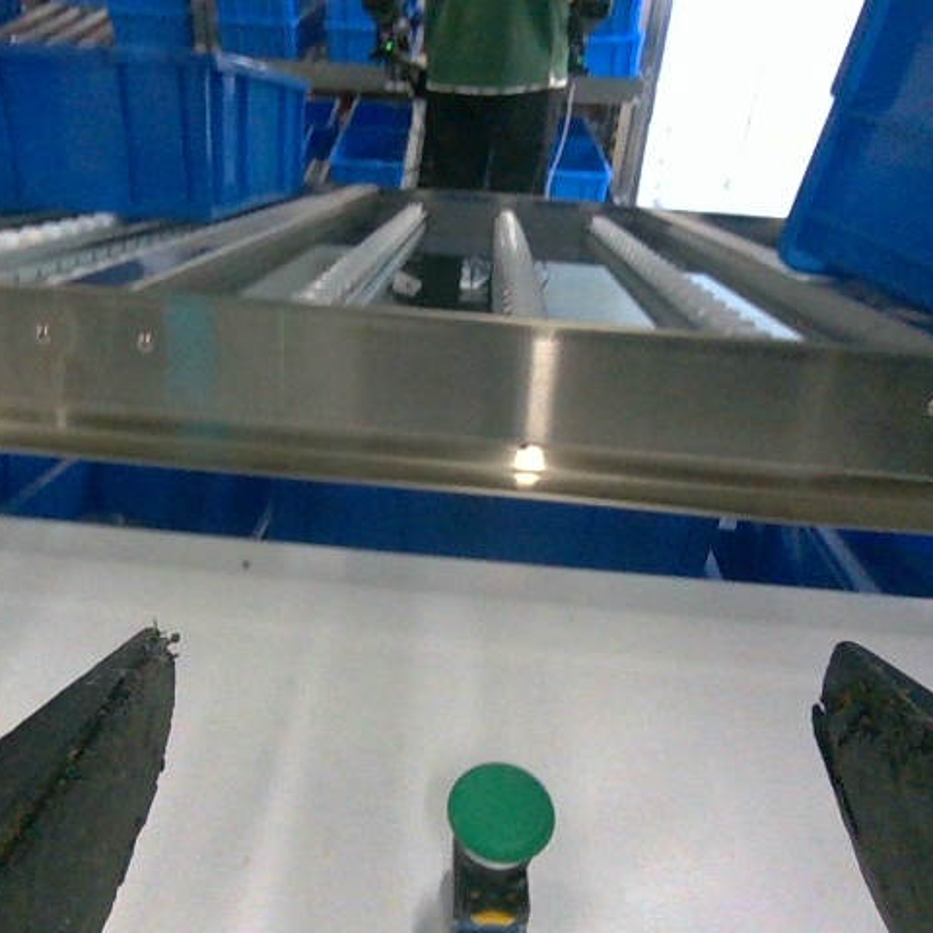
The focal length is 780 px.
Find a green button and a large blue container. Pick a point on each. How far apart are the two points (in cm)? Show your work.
Green button: pixel (500, 815), depth ~ 26.6 cm
Large blue container: pixel (125, 131), depth ~ 86.2 cm
Offset across the image ~ 62.3 cm
Depth offset = 86.2 - 26.6 = 59.6 cm
Total distance = sqrt(offset across the image**2 + depth offset**2) = sqrt(62.3**2 + 59.6**2) = 86.2 cm
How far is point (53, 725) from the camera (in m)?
0.08
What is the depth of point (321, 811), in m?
0.35
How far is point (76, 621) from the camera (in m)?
0.45
